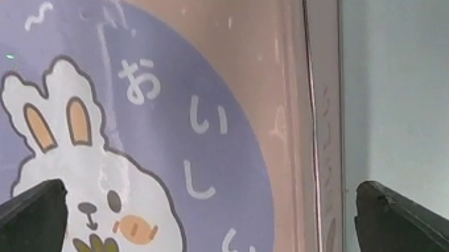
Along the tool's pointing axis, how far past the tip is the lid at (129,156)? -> Along where the gripper points, the separation between its tips and the lid at (129,156) is 37 millimetres.
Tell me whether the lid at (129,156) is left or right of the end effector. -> The lid at (129,156) lies to the gripper's left.
